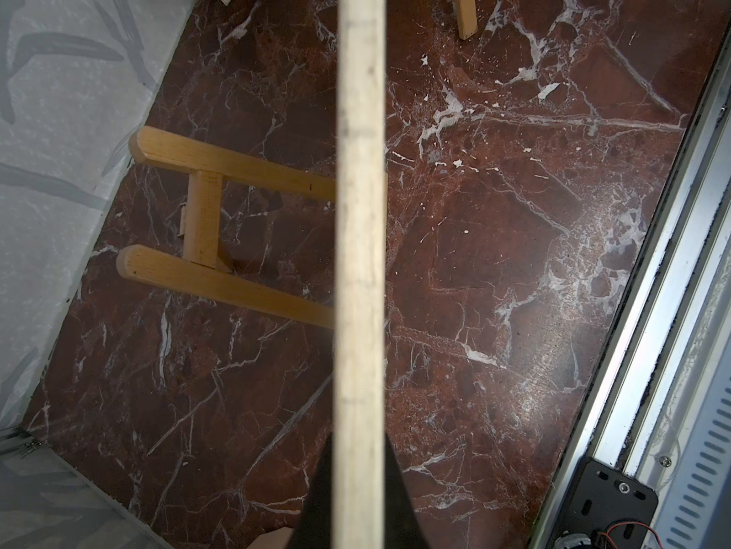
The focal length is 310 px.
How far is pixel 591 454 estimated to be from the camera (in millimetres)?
342

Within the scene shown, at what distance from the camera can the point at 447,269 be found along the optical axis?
1.257 ft

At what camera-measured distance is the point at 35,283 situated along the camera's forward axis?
0.454 meters

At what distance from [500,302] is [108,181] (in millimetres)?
613

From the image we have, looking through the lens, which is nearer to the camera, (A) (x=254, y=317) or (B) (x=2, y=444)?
(A) (x=254, y=317)

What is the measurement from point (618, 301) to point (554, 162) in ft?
0.541

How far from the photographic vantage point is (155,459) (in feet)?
1.398

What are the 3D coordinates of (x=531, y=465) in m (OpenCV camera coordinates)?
(0.184, 0.198, 0.348)

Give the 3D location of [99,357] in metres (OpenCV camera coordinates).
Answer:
(-0.407, 0.118, 0.457)

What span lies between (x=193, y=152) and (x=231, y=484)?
0.400 m

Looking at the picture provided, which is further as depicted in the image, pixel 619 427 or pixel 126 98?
pixel 126 98

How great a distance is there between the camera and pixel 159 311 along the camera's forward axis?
446 millimetres

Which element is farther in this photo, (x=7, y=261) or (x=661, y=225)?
(x=7, y=261)

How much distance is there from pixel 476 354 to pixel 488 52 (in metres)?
0.359

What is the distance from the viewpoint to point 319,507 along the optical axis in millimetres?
65

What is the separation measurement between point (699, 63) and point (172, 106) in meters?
0.695

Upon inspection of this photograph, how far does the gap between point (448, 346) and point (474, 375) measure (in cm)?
4.2

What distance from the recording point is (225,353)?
42.2 cm

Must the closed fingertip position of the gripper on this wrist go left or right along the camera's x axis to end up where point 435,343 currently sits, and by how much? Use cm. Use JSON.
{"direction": "right", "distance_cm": 8.7}

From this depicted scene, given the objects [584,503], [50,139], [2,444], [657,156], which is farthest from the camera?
[2,444]

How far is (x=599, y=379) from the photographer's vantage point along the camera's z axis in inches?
13.61

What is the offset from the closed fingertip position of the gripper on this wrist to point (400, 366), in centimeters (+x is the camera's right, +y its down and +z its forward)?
(4.5, 5.6, 28.6)

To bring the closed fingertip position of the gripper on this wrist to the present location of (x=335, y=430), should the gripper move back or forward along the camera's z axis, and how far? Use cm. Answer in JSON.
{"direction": "back", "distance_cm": 3.5}

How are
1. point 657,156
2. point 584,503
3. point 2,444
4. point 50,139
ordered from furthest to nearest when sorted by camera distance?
point 2,444
point 50,139
point 657,156
point 584,503

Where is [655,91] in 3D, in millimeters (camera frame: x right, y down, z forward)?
(334, -198, 363)

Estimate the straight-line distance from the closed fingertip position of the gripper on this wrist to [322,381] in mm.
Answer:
314

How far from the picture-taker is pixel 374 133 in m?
0.064
